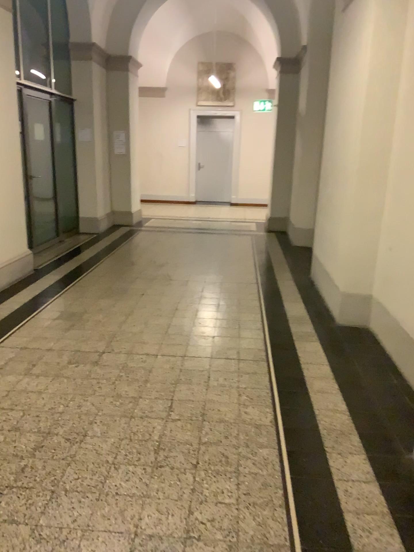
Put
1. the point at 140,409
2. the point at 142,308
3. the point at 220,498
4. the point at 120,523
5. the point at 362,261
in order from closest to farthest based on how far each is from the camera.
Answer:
1. the point at 120,523
2. the point at 220,498
3. the point at 140,409
4. the point at 362,261
5. the point at 142,308

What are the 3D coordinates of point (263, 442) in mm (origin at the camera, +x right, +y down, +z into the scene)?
(294, 888, 2377)

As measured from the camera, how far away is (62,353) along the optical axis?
3.33 metres

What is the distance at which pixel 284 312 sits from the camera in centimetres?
428

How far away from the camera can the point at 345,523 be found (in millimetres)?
1881

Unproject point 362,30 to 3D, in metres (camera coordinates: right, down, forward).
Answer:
(1.22, -1.87, 3.59)

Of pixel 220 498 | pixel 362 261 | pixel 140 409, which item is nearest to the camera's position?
pixel 220 498

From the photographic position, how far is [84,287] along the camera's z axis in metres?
4.87

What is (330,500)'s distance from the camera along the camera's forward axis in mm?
2000

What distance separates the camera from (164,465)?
2.19 meters

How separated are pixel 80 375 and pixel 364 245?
2.45 metres

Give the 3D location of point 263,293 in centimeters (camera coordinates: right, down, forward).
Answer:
(59, 24, 481)

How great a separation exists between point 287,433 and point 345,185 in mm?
2280

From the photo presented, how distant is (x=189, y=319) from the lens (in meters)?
4.05

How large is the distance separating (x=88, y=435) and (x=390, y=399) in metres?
1.80

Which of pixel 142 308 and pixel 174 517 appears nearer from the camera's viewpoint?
pixel 174 517

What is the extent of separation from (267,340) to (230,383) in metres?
0.78

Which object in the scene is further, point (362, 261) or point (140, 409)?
point (362, 261)

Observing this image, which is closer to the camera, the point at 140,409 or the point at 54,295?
the point at 140,409

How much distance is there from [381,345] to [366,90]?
198 centimetres

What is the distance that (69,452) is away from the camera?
2.25m

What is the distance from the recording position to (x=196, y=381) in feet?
9.79

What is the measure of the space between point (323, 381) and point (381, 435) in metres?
0.60
